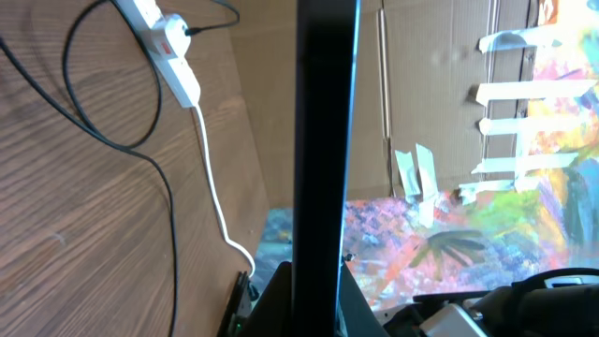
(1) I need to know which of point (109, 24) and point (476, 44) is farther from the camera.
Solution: Point (476, 44)
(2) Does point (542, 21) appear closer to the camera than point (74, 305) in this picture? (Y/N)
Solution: N
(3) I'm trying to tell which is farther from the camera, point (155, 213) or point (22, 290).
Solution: Point (155, 213)
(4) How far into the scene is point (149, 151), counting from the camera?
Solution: Roughly 441mm
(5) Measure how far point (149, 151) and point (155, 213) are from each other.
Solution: Roughly 91mm
